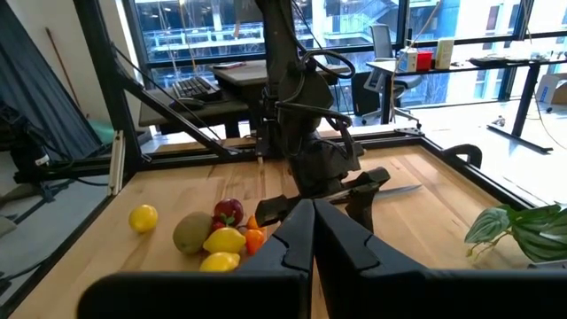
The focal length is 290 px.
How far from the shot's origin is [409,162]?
653 millimetres

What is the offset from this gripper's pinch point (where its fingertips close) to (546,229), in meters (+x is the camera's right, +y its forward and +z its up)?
(0.237, 0.165, -0.049)

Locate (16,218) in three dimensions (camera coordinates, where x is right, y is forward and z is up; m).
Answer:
(-2.002, 2.087, -0.437)

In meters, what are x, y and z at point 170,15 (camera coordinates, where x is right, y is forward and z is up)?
(-1.308, 3.143, 1.583)

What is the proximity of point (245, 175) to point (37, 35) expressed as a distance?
11.175ft

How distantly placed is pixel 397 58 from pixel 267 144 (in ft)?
6.272

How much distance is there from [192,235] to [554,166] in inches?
113.35

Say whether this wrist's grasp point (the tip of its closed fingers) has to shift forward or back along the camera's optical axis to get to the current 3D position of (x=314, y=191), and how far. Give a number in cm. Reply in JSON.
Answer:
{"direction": "forward", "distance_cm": 24.6}

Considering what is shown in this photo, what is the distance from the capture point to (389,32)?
3143 millimetres

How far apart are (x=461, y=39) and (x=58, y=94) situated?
4370 mm

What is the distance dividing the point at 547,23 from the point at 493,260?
446.2cm

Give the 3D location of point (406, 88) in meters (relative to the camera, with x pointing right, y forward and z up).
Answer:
(1.250, 3.047, 0.754)

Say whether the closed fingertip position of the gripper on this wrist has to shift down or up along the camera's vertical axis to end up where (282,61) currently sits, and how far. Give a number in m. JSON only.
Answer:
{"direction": "up", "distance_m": 0.161}

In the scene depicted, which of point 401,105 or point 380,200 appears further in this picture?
point 401,105

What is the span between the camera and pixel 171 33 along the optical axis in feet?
10.559

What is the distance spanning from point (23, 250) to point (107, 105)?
1777 mm

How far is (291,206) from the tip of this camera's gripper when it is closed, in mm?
227

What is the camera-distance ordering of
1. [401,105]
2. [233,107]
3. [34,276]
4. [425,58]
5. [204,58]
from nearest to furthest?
[34,276] → [233,107] → [425,58] → [204,58] → [401,105]

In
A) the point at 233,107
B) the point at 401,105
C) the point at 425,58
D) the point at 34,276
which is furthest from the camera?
the point at 401,105

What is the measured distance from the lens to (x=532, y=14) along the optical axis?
131.48 inches

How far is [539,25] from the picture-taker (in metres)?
3.390

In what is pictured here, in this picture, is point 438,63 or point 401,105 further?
point 401,105

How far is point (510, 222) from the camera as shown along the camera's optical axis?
32.3 centimetres

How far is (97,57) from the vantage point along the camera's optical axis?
0.587 m

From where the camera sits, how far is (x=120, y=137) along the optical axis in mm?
652

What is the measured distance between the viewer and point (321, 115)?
31.9 centimetres

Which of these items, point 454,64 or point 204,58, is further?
point 204,58
